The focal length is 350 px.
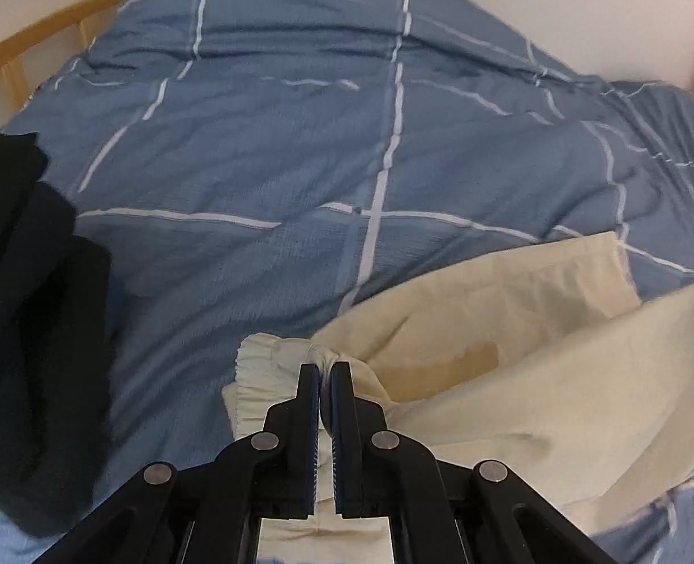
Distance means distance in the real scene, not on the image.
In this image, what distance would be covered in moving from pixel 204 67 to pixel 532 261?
1.698ft

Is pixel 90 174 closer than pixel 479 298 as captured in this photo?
No

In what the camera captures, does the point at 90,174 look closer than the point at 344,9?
Yes

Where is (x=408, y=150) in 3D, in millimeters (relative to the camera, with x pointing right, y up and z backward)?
(60, 126, -315)

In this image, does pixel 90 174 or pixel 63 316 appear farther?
pixel 90 174

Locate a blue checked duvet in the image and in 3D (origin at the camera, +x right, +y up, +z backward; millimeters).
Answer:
(327, 137), at (-18, 144, -326)

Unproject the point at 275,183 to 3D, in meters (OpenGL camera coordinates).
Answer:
(-0.061, 0.085, -0.286)

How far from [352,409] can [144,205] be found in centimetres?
27.9

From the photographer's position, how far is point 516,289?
0.860 feet

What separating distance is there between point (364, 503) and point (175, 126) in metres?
0.413

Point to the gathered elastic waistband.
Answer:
(265, 363)

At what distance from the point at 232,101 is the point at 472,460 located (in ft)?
1.418

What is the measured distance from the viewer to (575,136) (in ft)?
1.203

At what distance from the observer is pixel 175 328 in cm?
21.6

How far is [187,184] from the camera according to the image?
288 millimetres

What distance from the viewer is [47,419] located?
0.115m

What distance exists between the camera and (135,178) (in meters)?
0.292

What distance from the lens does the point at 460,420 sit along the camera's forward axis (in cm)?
14.9

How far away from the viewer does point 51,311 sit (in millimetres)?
140
